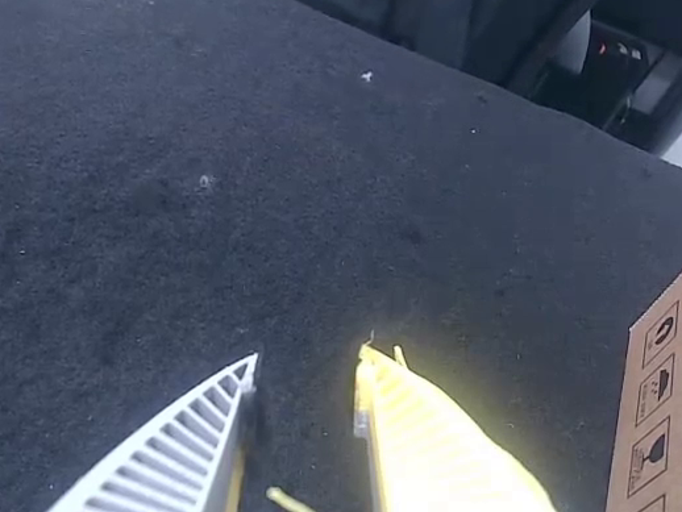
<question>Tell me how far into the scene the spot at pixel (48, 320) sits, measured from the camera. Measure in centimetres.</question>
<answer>about 22.8 centimetres</answer>
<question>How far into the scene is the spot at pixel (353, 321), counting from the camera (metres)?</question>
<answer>about 0.263 metres</answer>
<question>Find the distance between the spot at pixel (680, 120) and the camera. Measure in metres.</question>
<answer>about 1.692 metres</answer>
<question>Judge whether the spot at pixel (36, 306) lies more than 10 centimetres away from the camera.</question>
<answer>yes</answer>
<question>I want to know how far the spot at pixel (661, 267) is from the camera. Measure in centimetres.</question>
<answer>about 34.2 centimetres</answer>
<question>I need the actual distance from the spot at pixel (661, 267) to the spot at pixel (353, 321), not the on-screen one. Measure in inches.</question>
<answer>about 7.6 inches</answer>
